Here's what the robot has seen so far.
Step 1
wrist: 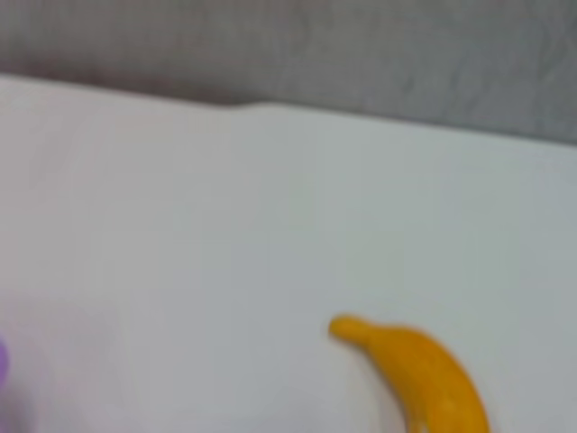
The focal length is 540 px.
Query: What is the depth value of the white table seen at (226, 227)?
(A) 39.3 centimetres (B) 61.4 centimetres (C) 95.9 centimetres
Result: A
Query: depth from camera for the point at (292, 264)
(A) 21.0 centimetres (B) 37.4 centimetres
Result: B
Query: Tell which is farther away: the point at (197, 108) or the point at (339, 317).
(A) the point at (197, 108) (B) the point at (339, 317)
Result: A
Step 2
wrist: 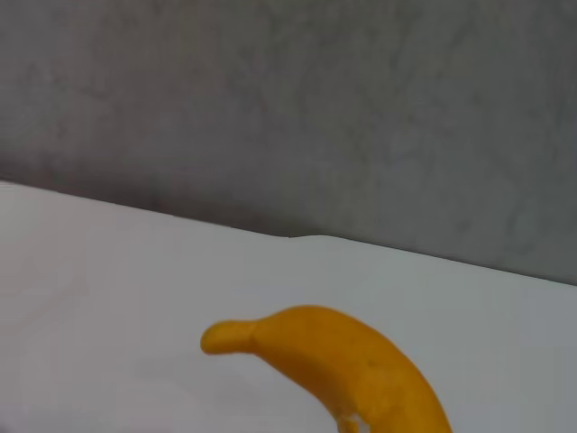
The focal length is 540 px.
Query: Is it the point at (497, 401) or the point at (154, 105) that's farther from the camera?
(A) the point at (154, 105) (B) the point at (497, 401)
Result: A
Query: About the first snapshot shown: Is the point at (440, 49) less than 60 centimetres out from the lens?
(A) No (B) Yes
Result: B
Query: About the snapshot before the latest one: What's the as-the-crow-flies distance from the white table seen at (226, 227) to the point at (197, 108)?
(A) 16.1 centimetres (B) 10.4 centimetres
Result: A
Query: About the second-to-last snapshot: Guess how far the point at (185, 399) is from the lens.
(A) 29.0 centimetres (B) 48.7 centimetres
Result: A
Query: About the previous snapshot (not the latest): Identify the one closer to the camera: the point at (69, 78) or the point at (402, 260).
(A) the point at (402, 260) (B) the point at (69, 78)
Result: A
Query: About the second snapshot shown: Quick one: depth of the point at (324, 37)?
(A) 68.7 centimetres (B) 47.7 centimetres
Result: B
